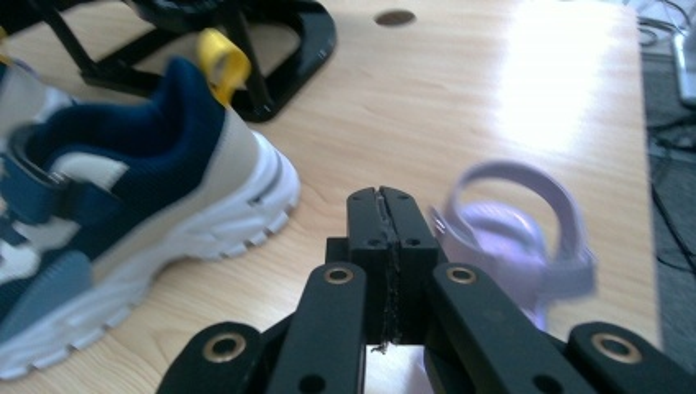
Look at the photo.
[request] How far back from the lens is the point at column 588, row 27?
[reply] 36.8 centimeters
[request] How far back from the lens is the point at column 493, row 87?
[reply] 31.7 centimeters
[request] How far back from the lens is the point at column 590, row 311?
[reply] 18.1 centimeters
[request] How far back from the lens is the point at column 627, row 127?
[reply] 26.5 centimeters
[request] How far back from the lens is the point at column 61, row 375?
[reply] 18.9 centimeters
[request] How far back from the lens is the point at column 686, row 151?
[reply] 103.7 centimeters
